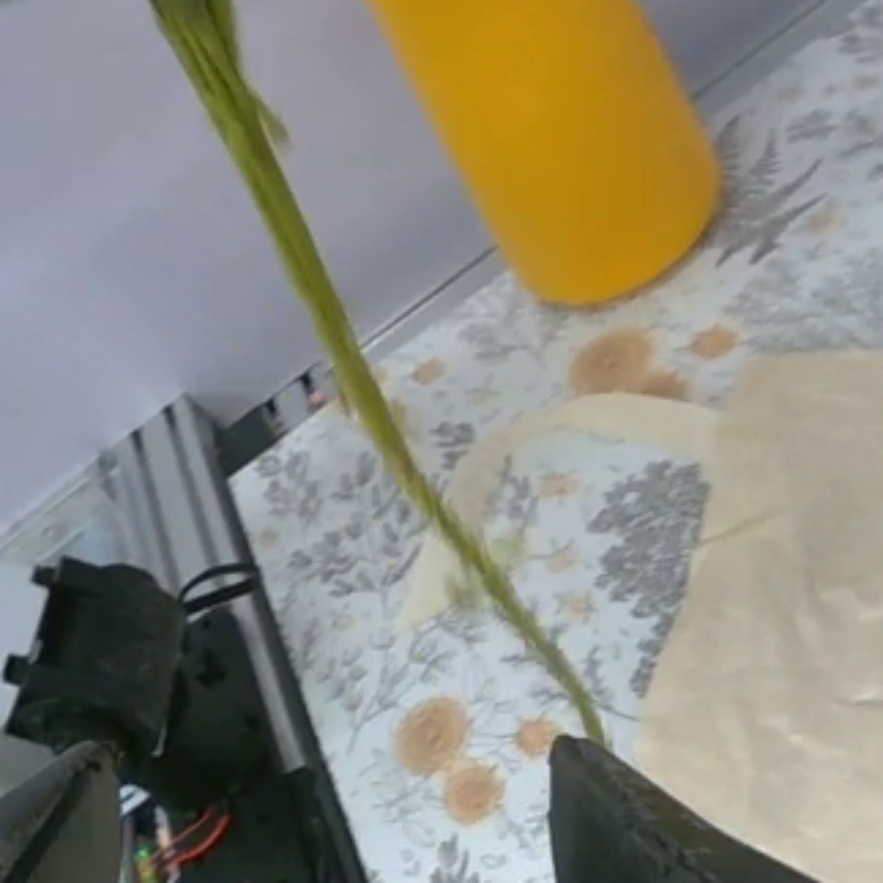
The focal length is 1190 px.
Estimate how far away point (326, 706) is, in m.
0.61
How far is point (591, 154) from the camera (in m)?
0.56
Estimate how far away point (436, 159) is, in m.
0.74
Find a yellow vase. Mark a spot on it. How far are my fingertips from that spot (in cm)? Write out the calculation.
Where the fingertips would meet: pixel (333, 763), depth: about 14.9 cm
Yellow vase: pixel (518, 28), depth: about 51.6 cm
Ahead = object depth - fingertip depth = 51.6 - 14.9 = 36.7 cm
Right of the fingertips: about 7.9 cm
Down from the fingertips: about -27.7 cm
Total distance = sqrt(ahead^2 + right^2 + down^2) = sqrt(36.7^2 + 7.9^2 + (-27.7)^2) = 46.7 cm
